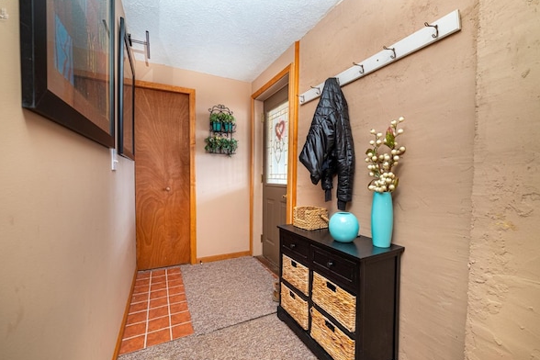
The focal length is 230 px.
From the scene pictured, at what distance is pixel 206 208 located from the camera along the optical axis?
3.06 m

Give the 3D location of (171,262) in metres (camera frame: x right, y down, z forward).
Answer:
(-1.28, 1.07, 2.91)

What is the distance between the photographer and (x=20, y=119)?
1.66 feet

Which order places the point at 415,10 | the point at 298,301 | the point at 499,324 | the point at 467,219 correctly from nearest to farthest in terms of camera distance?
the point at 499,324 → the point at 467,219 → the point at 415,10 → the point at 298,301

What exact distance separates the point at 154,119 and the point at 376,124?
2510 millimetres

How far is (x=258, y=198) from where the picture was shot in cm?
328

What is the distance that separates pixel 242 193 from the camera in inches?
129

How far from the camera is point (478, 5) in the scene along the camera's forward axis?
1.04m

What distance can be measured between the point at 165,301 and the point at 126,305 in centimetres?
35

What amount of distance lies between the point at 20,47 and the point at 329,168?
1605mm

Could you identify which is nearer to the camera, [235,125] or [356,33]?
[356,33]

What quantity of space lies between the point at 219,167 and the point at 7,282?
269 centimetres

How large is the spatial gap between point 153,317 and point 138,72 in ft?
8.47

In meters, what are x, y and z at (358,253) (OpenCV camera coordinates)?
(0.48, 0.40, 1.23)

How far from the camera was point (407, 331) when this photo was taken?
129cm

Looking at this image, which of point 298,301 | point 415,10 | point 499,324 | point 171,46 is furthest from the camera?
point 171,46

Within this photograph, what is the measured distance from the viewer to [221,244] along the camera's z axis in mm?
3148

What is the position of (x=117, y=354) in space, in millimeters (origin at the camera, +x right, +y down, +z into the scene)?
(-977, 1113, 1417)

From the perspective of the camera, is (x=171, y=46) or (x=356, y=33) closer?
(x=356, y=33)

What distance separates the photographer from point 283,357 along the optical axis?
4.74ft

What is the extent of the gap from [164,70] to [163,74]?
6 cm

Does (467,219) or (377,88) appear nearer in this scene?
(467,219)

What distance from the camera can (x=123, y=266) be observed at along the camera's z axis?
1774 mm
